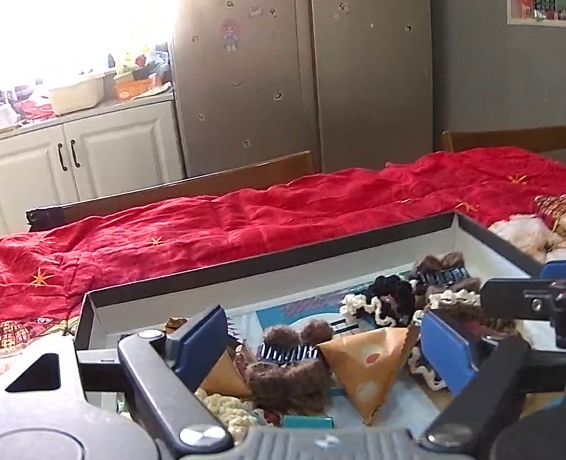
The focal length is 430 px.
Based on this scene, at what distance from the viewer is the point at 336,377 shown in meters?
0.23

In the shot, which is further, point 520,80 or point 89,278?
point 520,80

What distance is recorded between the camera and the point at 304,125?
1371 millimetres

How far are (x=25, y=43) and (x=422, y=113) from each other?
74.53 inches

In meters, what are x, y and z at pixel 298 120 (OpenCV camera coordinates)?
(0.048, -0.357, 1.361)

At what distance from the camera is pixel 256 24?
1.20m

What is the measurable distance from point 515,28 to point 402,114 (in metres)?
0.52

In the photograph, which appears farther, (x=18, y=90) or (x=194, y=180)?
(x=18, y=90)

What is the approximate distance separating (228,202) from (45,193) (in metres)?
1.37

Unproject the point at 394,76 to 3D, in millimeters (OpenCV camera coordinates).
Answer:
(388, -545, 1392)

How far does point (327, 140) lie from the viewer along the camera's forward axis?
1.41 meters

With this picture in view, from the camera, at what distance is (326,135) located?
4.603 feet

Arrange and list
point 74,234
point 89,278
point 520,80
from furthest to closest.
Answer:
point 520,80 > point 74,234 > point 89,278

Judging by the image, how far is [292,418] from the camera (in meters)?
0.21

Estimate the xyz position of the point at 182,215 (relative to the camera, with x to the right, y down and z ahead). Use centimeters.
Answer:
(-11.7, -1.6, 48.4)

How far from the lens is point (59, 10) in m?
1.67

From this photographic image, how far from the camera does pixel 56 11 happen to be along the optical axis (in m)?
1.67

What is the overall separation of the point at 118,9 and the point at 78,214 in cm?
162.2

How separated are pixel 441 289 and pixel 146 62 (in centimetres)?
170.2

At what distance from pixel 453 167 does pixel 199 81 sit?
2.990 ft

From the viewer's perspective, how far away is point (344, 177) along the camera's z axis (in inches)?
21.75

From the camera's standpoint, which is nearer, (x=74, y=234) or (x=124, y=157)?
(x=74, y=234)

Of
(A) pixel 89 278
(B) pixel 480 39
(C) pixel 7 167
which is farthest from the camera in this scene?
(C) pixel 7 167
